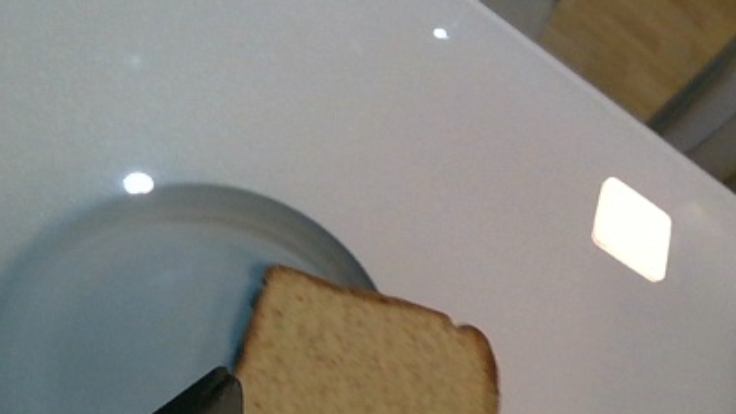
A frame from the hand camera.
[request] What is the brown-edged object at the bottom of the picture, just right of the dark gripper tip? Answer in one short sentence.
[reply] It is a slice of bread.
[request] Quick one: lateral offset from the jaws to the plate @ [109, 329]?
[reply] Left by 18.4 centimetres.
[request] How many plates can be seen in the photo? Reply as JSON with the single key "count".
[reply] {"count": 1}
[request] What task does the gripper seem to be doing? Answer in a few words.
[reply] Handling bread at a plate
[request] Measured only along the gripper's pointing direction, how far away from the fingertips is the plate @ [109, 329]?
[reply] 20.7 centimetres.
